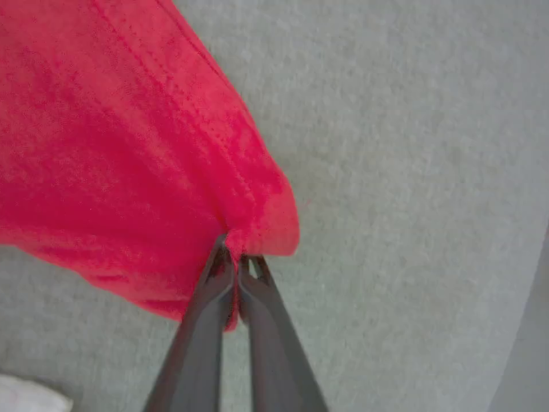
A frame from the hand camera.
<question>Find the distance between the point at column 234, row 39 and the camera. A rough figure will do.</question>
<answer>~10 cm</answer>
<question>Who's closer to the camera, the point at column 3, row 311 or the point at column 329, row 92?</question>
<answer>The point at column 3, row 311</answer>
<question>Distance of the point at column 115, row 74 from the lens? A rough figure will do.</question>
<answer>~8 cm</answer>
